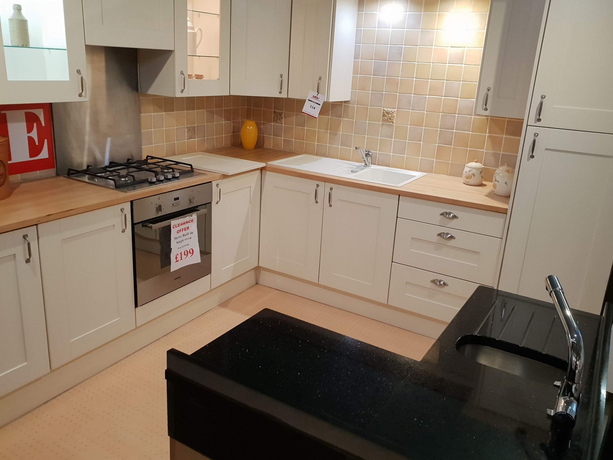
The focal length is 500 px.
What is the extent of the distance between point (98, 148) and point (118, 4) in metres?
0.83

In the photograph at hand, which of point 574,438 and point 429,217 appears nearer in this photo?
point 574,438

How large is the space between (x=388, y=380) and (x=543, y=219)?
1.84 m

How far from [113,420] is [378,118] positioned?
2.48 meters

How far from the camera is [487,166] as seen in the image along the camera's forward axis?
323 cm

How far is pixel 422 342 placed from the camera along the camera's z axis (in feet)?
10.3

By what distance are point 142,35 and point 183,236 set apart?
1.09 meters

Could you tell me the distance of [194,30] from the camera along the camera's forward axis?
2973mm

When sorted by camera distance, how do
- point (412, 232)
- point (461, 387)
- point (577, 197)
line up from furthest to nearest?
point (412, 232), point (577, 197), point (461, 387)

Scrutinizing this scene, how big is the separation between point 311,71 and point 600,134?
1.79 meters

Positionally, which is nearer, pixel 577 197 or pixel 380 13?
pixel 577 197

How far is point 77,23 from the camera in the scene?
2.31 metres

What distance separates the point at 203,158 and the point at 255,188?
1.37ft

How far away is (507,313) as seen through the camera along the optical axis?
1530 millimetres

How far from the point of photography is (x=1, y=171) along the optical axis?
2271 millimetres

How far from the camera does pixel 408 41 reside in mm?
3309

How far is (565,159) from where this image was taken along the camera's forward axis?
2514 mm

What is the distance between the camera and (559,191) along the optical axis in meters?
2.56

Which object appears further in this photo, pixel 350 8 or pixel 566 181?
pixel 350 8

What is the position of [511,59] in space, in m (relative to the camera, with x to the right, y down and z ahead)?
(1.12, -0.93, 2.75)

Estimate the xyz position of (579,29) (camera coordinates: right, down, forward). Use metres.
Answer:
(1.28, -0.94, 2.36)

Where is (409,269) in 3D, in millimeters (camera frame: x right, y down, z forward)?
(632, 241, 3102)

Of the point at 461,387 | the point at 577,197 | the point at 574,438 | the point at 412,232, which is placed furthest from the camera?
the point at 412,232
